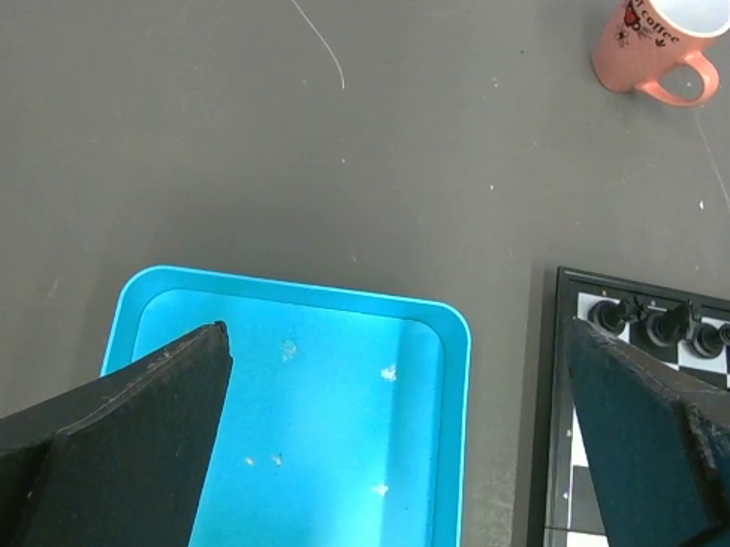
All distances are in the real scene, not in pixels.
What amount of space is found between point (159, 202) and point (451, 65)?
0.23 meters

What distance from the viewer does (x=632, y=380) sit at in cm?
10.5

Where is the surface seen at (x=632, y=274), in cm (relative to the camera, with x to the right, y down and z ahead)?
(18.9, 0.1, 40.5)

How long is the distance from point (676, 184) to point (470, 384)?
229 millimetres

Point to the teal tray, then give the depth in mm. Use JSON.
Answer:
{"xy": [424, 458], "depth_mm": 348}

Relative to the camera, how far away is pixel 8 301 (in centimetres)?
34.1

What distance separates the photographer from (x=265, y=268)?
36.7 cm

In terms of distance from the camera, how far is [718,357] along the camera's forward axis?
374 mm

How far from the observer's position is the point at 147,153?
1.235 ft

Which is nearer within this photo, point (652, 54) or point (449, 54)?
point (652, 54)

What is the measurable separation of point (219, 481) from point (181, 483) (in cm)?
22.5

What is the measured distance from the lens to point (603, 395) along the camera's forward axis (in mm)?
120

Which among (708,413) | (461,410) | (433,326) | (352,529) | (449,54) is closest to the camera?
(708,413)

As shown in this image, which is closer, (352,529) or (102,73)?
(352,529)

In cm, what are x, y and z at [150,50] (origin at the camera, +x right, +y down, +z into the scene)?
(-14.5, -15.1, 39.6)

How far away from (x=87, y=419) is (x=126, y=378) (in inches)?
0.75

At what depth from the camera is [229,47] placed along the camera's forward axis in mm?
406

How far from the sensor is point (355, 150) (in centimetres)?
39.8
